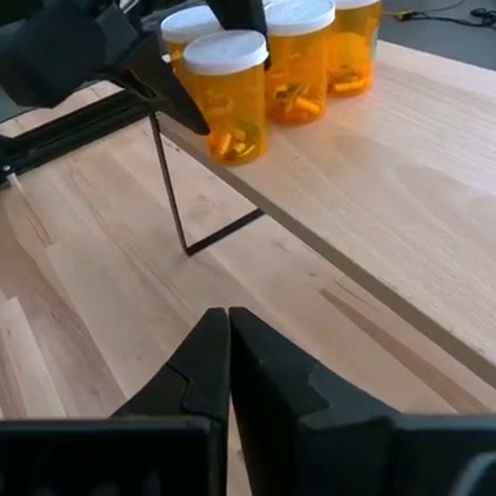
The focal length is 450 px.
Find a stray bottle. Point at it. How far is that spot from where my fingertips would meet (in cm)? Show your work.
Where the fingertips would meet: pixel (234, 324), depth ≈ 10.9 cm
Stray bottle: pixel (226, 55), depth ≈ 22.4 cm
Forward = object depth - fingertip depth = 22.4 - 10.9 = 11.5 cm
Right of the fingertips ≈ 0.7 cm
Down from the fingertips ≈ -11.5 cm
Total distance = sqrt(forward^2 + right^2 + down^2) = sqrt(11.5^2 + 0.7^2 + (-11.5)^2) = 16.3 cm
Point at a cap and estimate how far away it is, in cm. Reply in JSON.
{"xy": [192, 22], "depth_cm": 26.5}
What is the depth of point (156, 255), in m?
0.442
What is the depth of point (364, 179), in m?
0.241
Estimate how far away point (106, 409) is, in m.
0.333
